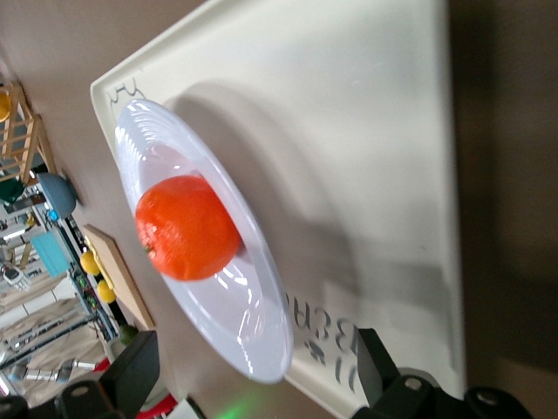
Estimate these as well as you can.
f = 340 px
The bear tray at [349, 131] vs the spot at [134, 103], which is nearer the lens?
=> bear tray at [349, 131]
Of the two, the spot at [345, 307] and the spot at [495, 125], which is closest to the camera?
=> spot at [495, 125]
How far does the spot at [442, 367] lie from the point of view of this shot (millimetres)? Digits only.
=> 159
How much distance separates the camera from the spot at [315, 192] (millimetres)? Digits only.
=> 177
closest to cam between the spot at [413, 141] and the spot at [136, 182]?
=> spot at [413, 141]
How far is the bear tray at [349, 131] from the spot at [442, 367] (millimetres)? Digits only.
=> 119
